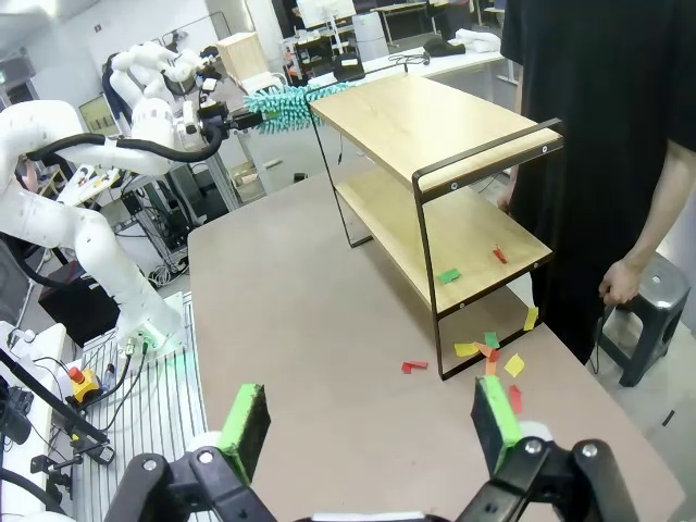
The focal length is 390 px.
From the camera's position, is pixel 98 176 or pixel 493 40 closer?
pixel 493 40

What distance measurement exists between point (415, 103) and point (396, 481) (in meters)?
0.541

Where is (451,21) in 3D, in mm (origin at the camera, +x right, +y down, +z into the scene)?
(1401, -3287, 4344)

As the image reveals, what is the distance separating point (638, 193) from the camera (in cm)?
57.4

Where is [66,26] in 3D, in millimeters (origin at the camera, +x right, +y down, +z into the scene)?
(-4249, -3703, 4026)

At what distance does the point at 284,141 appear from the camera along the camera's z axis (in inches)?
139.07

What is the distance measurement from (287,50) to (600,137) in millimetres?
5283

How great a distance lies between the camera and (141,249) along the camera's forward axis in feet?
7.721

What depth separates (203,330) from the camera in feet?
2.654

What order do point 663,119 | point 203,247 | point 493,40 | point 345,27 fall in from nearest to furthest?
point 663,119 < point 203,247 < point 493,40 < point 345,27

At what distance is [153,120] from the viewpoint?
0.740 m

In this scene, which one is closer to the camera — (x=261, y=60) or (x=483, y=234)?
(x=483, y=234)

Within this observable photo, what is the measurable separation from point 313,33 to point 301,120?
4672 millimetres

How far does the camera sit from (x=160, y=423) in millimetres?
813

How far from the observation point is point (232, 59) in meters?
2.019

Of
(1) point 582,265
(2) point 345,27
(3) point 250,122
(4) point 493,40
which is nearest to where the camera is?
(1) point 582,265

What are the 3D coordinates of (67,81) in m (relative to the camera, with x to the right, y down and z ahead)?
(-4.338, -2.947, 4.519)

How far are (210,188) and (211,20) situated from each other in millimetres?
4152

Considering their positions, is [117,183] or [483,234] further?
[117,183]

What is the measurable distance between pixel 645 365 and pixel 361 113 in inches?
52.50

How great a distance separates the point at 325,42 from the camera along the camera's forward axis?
457.6cm

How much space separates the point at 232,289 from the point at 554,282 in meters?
0.751

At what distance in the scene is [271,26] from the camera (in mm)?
5445
